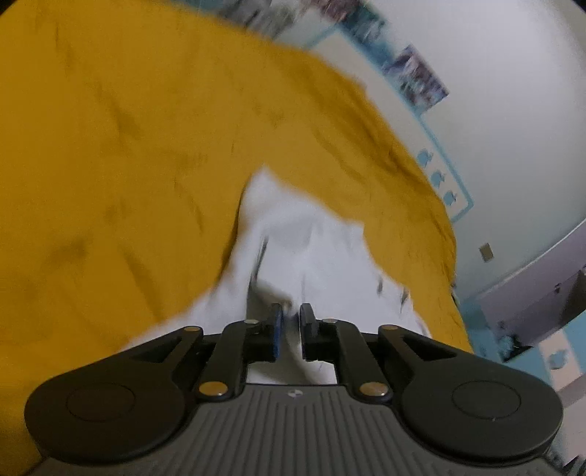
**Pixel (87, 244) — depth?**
About 105 millimeters

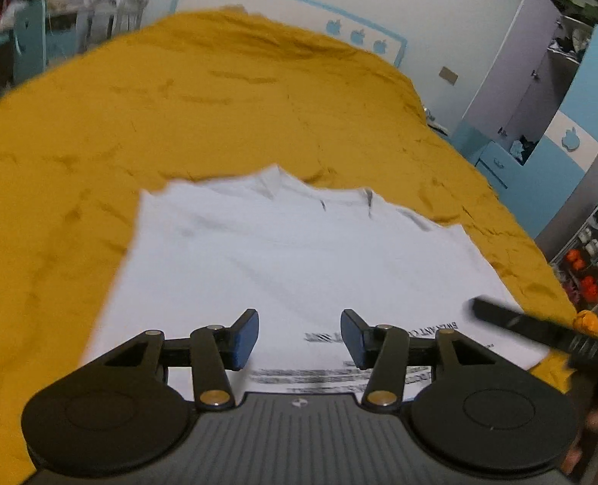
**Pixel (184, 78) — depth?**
About 632 millimeters

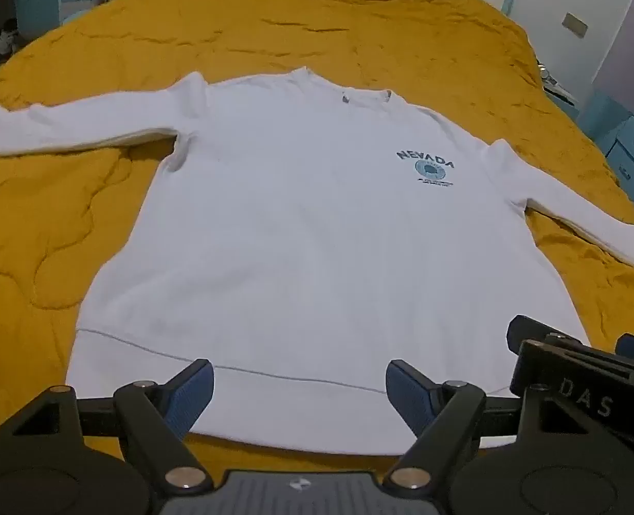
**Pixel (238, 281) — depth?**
About 311 millimeters

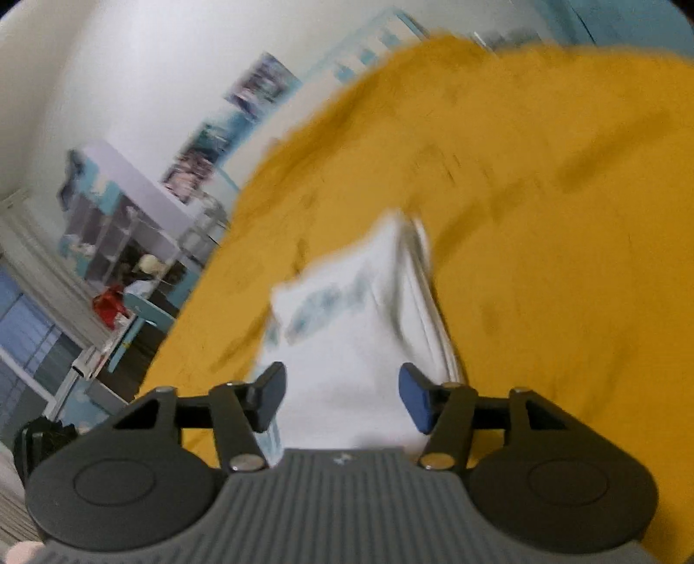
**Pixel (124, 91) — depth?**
About 1680 millimeters

